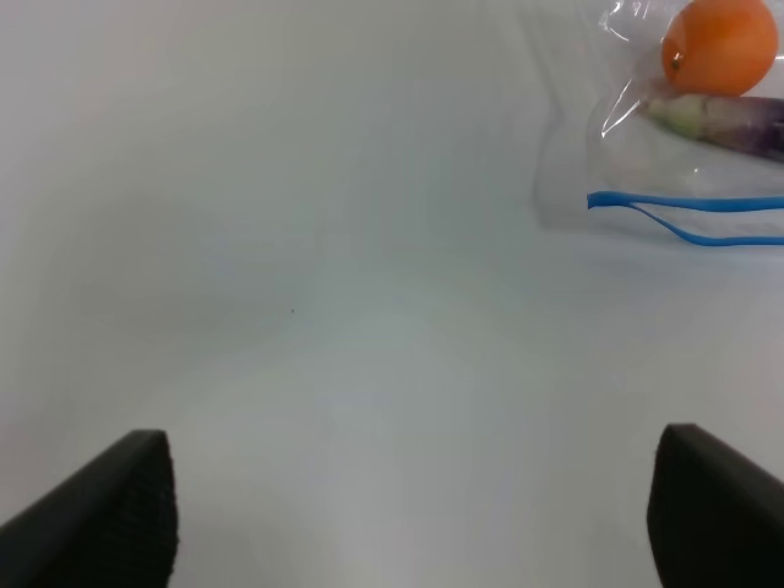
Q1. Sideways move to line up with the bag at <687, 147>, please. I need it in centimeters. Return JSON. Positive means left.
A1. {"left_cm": -19.1}

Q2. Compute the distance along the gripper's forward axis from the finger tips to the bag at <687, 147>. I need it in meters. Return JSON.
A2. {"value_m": 0.393}

